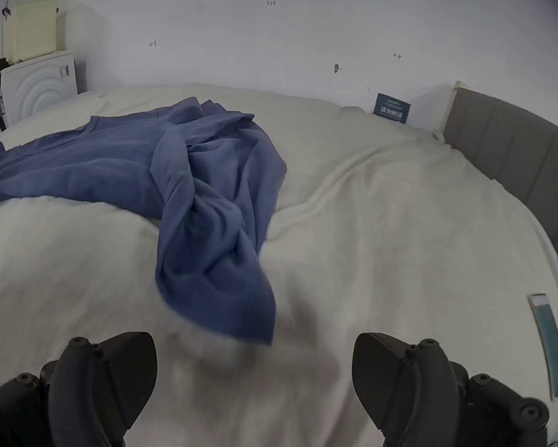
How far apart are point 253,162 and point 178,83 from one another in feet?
3.695

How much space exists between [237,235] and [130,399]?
0.125 m

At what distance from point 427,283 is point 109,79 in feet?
5.756

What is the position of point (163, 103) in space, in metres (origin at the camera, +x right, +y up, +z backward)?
(-0.302, 0.329, -0.496)

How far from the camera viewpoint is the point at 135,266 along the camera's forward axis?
0.452ft

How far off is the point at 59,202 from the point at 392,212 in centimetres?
38.3

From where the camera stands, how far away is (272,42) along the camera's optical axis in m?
0.831

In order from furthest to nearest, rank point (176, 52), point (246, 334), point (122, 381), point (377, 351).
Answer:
point (176, 52) → point (246, 334) → point (377, 351) → point (122, 381)

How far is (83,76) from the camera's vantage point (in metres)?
0.936

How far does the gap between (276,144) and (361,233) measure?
0.202 metres

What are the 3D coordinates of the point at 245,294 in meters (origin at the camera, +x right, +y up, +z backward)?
(-0.020, -0.042, -0.128)

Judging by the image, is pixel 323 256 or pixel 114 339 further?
pixel 323 256

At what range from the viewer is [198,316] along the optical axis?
0.393 ft

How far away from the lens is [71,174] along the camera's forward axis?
171 millimetres

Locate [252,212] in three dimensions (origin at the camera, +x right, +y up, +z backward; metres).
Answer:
(-0.023, 0.009, -0.192)

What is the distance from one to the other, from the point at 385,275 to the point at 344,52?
42.23 inches

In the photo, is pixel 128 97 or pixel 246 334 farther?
pixel 128 97

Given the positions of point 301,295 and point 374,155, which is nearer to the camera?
point 301,295

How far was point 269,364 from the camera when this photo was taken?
0.108m

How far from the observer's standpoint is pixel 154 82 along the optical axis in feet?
3.234

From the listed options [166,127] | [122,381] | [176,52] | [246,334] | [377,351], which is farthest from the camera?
[176,52]

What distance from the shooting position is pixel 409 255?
0.631 feet

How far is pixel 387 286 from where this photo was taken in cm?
16.2
